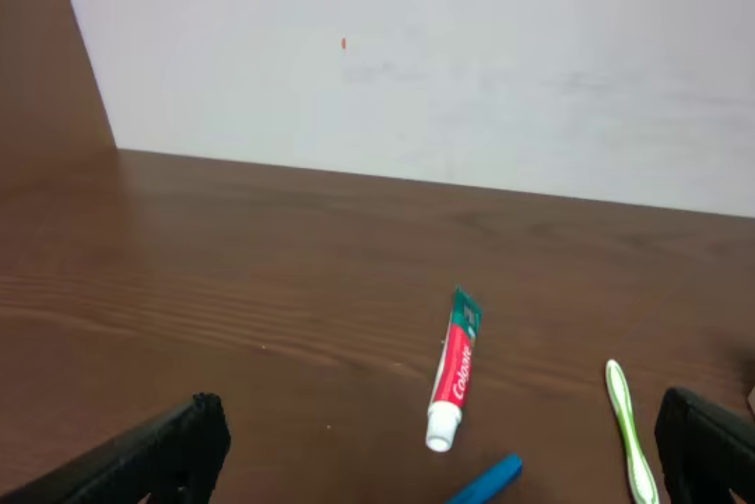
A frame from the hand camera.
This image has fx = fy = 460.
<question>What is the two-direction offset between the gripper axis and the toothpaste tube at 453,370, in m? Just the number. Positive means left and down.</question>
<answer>[-0.015, 0.132]</answer>
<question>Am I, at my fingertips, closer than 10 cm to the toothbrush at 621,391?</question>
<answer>Nope</answer>
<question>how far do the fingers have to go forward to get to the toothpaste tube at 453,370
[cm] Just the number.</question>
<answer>16.8</answer>
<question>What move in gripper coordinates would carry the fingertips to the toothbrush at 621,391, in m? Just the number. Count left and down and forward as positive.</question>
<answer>[-0.131, 0.150, 0.167]</answer>
